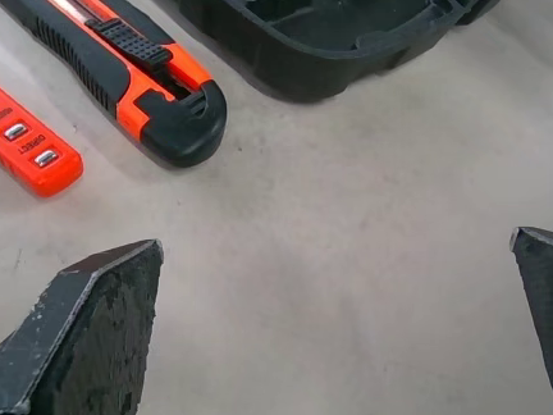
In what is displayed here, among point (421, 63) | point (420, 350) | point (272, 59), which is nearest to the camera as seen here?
point (420, 350)

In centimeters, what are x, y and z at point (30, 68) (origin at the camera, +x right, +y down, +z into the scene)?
(-8.1, -4.6, 16.9)

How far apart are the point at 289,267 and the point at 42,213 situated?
0.073m

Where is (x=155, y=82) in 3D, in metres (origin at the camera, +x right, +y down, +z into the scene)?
(-0.040, -0.042, 0.172)

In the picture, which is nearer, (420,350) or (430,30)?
(420,350)

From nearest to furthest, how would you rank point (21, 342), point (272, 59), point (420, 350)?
point (21, 342) → point (420, 350) → point (272, 59)

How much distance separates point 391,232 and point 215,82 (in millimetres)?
81

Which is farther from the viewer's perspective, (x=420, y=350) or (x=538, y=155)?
(x=538, y=155)

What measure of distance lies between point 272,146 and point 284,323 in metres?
0.067

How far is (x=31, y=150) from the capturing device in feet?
0.487

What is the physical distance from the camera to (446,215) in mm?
189

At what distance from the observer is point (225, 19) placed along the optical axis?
0.194m

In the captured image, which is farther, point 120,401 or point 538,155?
point 538,155

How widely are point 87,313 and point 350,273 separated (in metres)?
0.108

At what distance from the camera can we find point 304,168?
18.2 centimetres

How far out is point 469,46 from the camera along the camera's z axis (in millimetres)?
256

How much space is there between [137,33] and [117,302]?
13.0 cm

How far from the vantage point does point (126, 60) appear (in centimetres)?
17.3

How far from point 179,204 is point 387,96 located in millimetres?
108

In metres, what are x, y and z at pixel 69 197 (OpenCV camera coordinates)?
(-0.060, -0.003, 0.149)

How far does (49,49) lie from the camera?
0.576 feet

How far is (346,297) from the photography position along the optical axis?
0.157m

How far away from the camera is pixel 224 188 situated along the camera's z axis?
0.548ft
